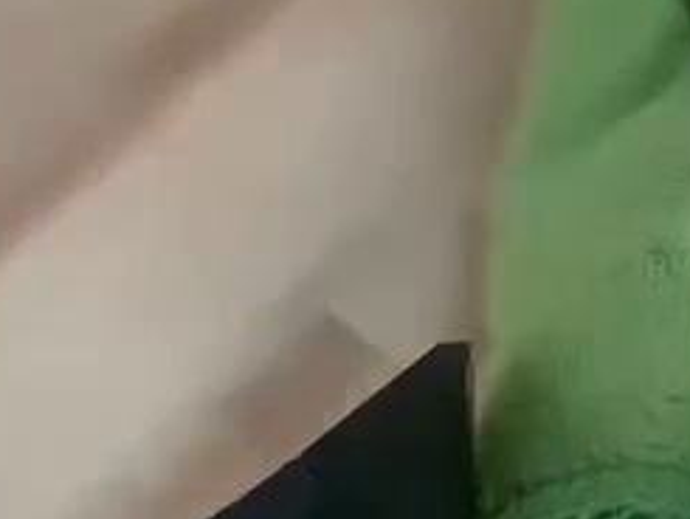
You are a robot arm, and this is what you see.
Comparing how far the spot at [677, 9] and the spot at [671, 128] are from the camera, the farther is the spot at [677, 9].
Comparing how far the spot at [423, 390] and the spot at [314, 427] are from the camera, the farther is the spot at [314, 427].
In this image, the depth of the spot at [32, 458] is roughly 14.8 cm.
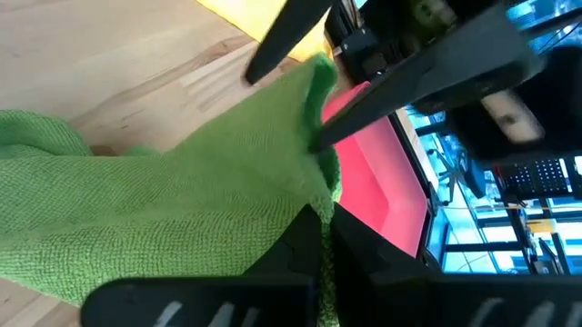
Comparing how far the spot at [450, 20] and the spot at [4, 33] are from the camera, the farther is the spot at [4, 33].
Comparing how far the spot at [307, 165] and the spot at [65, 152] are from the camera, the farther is the spot at [65, 152].
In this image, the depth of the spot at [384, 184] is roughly 54.8 cm.
